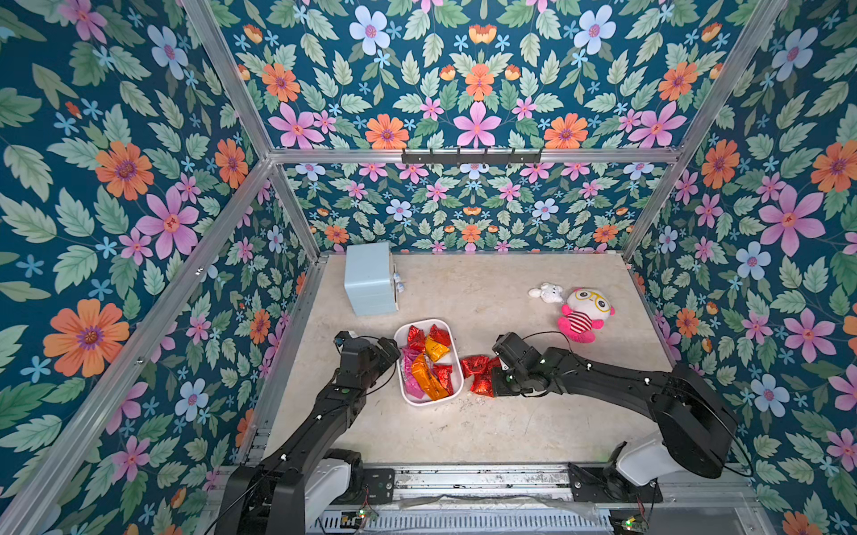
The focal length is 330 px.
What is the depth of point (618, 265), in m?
1.204
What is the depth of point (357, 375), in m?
0.672
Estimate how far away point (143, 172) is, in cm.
59.9
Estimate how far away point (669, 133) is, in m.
0.917
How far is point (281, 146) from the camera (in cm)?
94.3
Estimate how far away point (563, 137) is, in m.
0.924
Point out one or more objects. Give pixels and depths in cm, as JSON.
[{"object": "pink tea bag in box", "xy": [412, 386], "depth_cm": 85.3}, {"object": "yellow tea bag", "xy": [436, 351], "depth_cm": 92.1}, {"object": "white plastic storage box", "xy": [431, 369], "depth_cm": 89.5}, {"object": "orange tea bag", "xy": [419, 368], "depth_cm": 86.7}, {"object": "small white plush bunny", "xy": [548, 292], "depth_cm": 106.5}, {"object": "aluminium base rail", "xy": [486, 498], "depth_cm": 73.8}]
